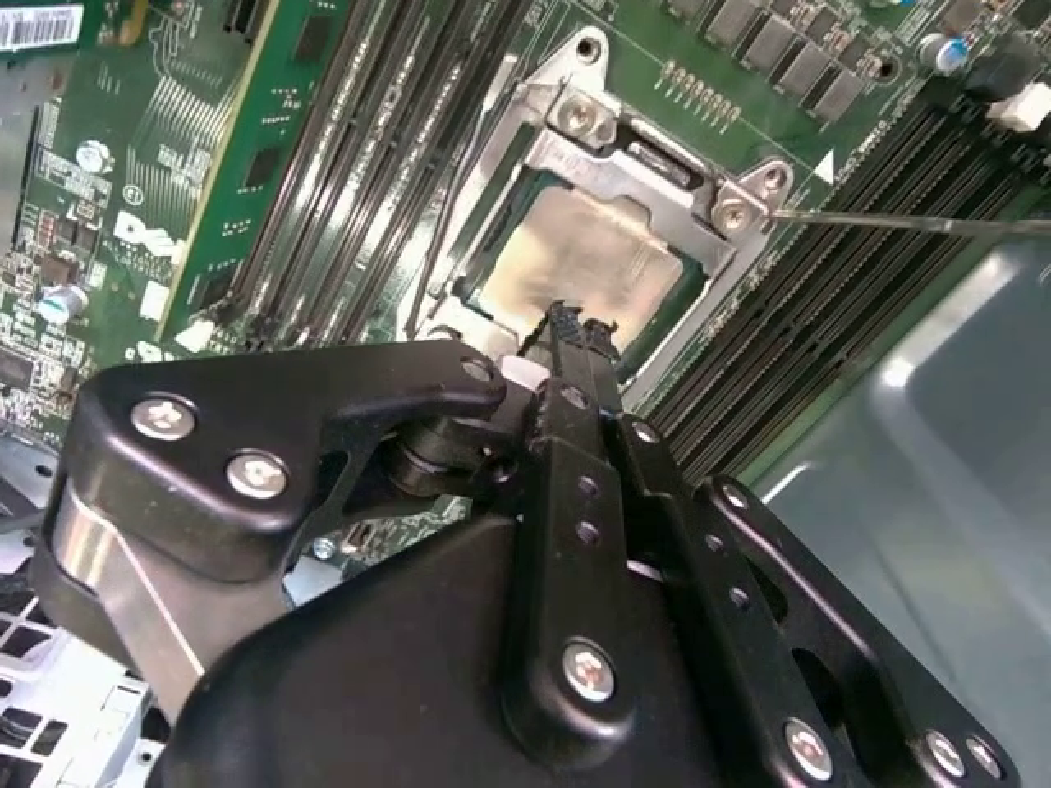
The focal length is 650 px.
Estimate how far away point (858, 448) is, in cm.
18.6
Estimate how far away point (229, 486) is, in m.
0.07
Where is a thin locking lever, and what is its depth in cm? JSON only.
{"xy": [920, 222], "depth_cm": 16.5}
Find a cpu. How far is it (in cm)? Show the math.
Location: (616, 247)
Endpoints: (517, 228), (651, 317)
Span in pixels = √((651 - 517)² + (317 - 228)²) = 161 px
Real span ≈ 4.3 cm
Depth = focal length · real span / span in pixels = 650 · 4.3 / 161 = 17.4 cm
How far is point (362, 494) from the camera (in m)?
0.10
